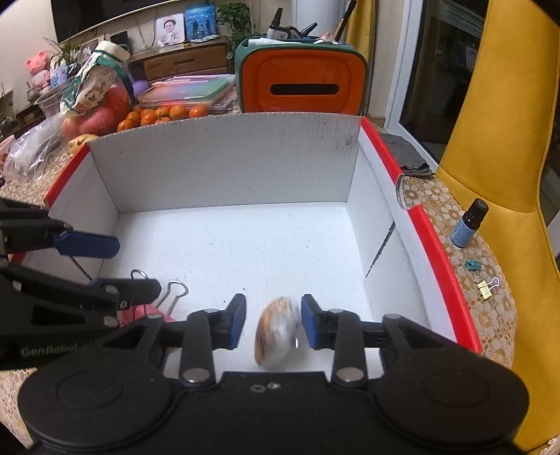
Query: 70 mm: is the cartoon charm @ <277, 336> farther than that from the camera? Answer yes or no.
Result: Yes
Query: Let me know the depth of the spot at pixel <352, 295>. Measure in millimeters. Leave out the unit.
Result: 215
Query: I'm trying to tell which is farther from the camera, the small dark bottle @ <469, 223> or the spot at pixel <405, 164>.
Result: spot at pixel <405, 164>
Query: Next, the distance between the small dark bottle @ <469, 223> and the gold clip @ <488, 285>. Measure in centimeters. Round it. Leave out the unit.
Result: 7
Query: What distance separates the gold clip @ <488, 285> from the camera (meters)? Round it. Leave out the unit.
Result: 0.21
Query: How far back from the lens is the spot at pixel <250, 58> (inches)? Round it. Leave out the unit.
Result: 11
